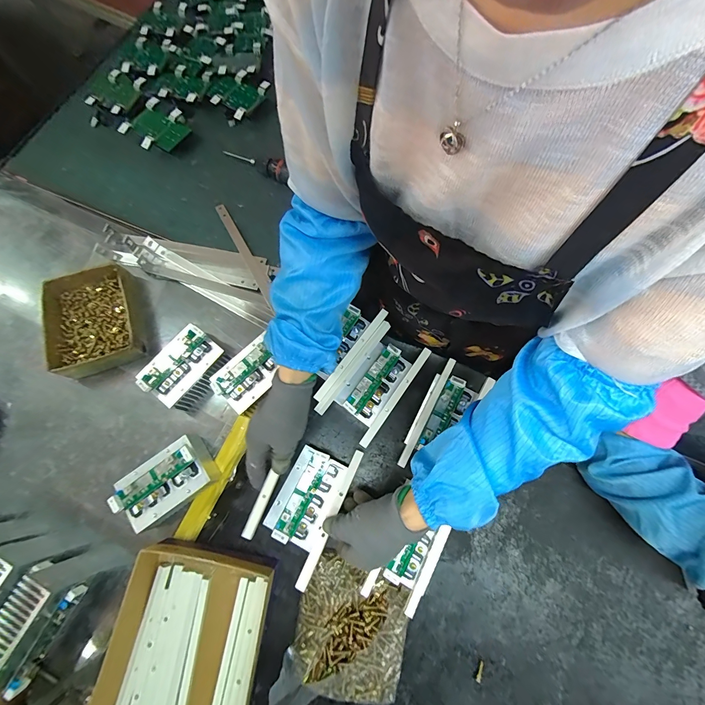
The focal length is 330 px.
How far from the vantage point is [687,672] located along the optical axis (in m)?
0.440

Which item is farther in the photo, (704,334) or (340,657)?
(340,657)

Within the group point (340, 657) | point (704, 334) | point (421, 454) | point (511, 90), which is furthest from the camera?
point (340, 657)

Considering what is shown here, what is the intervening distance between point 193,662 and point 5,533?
0.316 metres

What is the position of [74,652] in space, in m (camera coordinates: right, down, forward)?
(-0.395, 0.426, 0.467)

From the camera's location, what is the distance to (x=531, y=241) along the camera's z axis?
0.197 metres

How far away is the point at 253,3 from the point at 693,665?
151.5cm

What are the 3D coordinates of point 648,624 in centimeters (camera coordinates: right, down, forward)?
(40.8, 37.6, 45.4)

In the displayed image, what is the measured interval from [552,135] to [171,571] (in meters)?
0.595

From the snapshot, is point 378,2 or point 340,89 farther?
point 340,89

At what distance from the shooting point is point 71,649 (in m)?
0.464

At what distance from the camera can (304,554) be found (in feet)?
1.577

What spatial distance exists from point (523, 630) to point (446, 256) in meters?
0.526

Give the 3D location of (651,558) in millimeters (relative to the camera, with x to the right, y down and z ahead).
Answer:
(435, 299, 479)

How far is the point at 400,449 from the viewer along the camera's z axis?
0.525 metres

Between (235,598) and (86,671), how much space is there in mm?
226

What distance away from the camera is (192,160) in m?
0.700

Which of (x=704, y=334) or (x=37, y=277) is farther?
(x=37, y=277)

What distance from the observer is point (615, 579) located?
1.544 feet

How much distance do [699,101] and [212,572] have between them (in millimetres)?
612

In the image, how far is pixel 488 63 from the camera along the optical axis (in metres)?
0.145

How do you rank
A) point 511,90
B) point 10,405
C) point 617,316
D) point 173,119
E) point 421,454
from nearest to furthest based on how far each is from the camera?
point 511,90 → point 617,316 → point 421,454 → point 10,405 → point 173,119

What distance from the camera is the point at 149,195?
66.5cm
